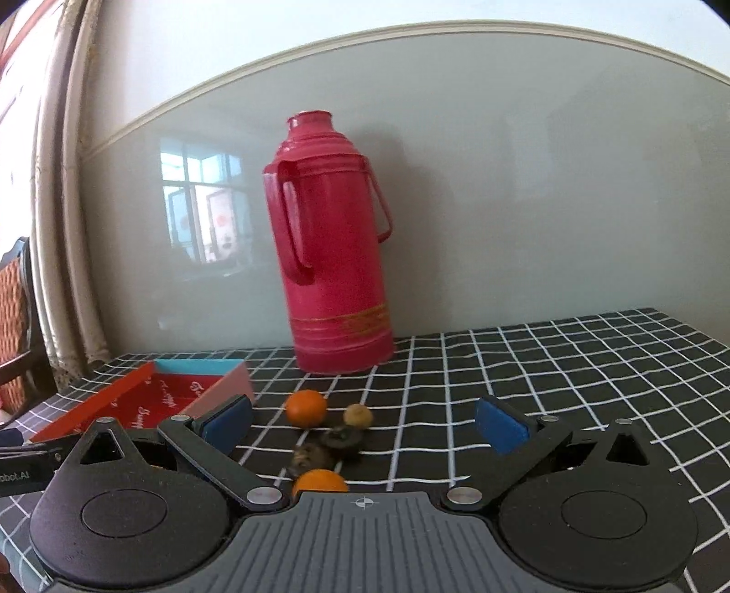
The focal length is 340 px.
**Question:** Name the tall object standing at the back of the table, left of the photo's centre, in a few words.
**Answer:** a red thermos flask

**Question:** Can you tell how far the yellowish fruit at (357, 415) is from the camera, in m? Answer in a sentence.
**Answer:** That's 0.311 metres.

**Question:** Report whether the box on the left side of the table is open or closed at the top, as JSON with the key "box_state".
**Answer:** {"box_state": "open"}

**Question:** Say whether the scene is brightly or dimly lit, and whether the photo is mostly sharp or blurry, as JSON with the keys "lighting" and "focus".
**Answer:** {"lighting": "bright", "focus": "sharp"}

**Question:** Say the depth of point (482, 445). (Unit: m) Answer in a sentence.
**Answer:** I'd estimate 0.263 metres.

